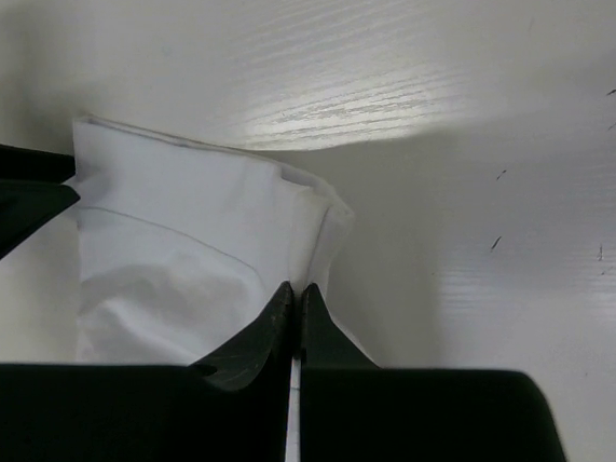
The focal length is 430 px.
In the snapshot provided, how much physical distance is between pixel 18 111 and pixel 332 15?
0.28 m

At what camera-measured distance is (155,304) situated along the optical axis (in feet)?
1.08

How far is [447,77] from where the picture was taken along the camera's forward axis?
0.20m

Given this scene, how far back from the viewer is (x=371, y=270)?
25.6 cm

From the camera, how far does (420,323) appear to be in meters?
0.25

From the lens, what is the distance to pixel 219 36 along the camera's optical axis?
24.5 cm

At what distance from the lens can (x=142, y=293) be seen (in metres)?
0.33

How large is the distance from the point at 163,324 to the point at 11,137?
206 millimetres

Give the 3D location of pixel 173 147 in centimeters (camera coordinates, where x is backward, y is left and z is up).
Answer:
(-28.5, 9.0, 5.6)

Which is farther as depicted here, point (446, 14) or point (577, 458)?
point (577, 458)

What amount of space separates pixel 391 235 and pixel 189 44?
0.17m

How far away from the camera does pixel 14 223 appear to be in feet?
0.93

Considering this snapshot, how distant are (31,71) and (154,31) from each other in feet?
0.42

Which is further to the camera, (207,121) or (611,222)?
(207,121)

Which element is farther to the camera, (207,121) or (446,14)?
(207,121)

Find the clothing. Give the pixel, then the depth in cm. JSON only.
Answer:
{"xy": [178, 241], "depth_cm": 30.9}

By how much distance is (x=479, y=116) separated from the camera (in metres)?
0.20

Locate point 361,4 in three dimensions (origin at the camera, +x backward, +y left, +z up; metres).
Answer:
(-0.208, -0.027, 0.111)
